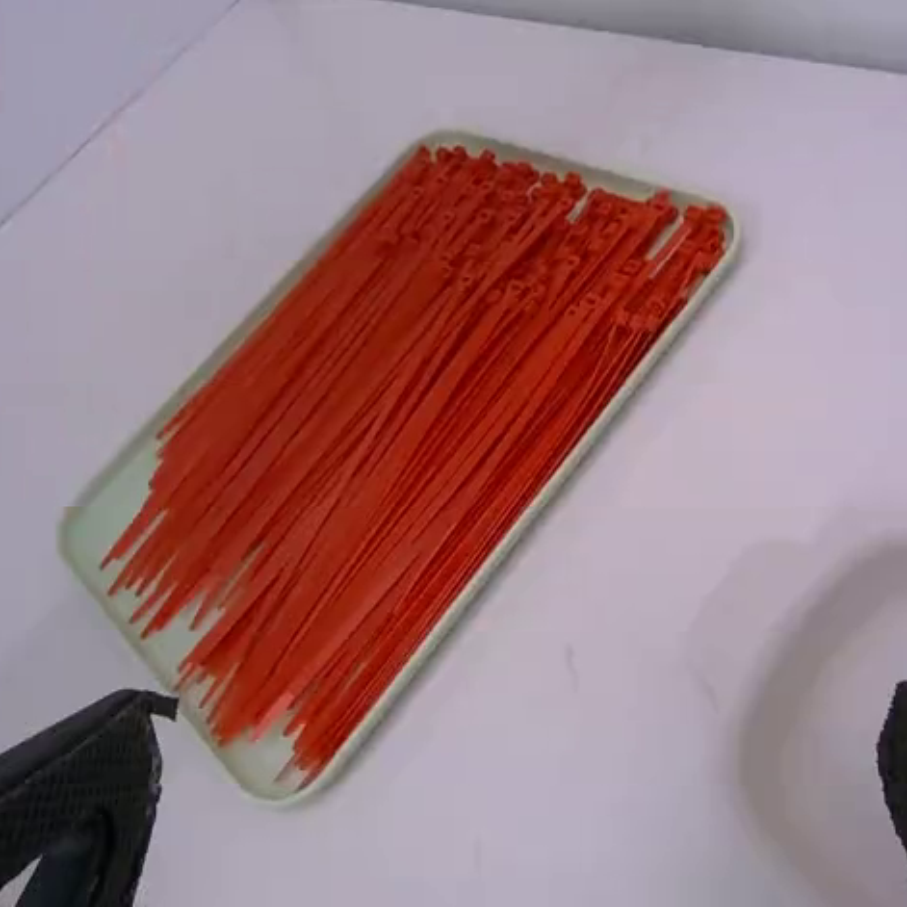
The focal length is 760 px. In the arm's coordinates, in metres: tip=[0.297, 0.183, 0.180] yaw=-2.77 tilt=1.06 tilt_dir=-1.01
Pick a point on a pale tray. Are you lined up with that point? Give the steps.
Pale tray: pixel (97, 530)
Spot straight below the gripper: (725, 862)
Offset right in the image ≈ -0.342 m
Offset up in the image ≈ 0.187 m
Image right, in the arm's axes = (cos(yaw), sin(yaw)) = (cos(-2.77), sin(-2.77)) = (-0.932, -0.363)
Image up, in the arm's axes = (-sin(yaw), cos(yaw)) = (0.363, -0.932)
Move = offset right × image right + offset up × image up = -0.342 × (-0.932, -0.363) + 0.187 × (0.363, -0.932) = (0.387, -0.050) m
Target = tip + move = (0.297, 0.183) + (0.387, -0.050) = (0.684, 0.133) m
Distance to move = √(0.387² + (-0.050)²) = 0.390 m
Lined up (within 0.02 m)? 0.390 ≥ 0.02, so no
